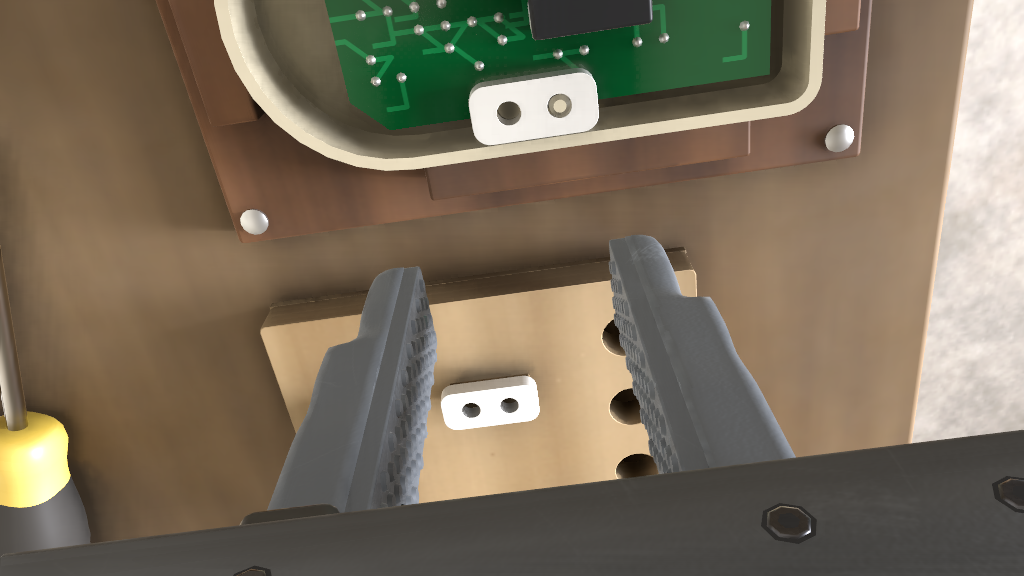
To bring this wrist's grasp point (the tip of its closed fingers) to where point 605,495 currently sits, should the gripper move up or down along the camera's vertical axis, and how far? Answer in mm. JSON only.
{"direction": "down", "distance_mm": 20}

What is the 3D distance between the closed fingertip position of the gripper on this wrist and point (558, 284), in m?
0.07

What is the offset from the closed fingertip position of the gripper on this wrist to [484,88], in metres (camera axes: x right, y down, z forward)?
(-0.008, -0.047, 0.011)

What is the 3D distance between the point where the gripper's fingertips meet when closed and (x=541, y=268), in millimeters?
77

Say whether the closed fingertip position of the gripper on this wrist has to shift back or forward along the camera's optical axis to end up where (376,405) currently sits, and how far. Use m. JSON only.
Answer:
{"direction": "back", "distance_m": 0.047}

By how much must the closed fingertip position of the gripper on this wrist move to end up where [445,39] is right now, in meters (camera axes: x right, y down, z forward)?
(-0.017, -0.058, 0.010)

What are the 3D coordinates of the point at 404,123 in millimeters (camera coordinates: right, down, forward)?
(-26, -40, 183)

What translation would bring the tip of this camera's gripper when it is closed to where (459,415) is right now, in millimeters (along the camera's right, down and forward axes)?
(-18, 39, 71)

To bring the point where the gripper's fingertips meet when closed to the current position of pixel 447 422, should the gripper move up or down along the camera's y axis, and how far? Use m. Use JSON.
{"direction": "down", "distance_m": 0.041}

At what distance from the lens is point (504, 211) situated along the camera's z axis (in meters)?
0.23

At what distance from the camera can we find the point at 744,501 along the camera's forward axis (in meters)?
0.07

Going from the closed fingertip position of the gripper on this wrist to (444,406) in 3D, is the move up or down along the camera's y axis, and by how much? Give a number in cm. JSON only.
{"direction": "down", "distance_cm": 3.6}

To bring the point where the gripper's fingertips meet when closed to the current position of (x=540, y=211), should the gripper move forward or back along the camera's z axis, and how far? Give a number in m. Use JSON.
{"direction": "forward", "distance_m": 0.070}

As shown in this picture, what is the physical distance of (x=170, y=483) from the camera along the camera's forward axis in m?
0.28

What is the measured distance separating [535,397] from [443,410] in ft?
0.10

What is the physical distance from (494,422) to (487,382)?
0.01 metres

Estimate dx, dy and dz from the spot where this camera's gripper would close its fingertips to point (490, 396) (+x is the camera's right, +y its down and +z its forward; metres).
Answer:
(-0.008, 0.032, 0.068)

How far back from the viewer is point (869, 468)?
73 millimetres

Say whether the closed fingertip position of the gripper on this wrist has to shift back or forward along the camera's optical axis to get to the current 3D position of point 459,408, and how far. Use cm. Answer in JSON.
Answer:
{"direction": "forward", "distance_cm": 7.0}
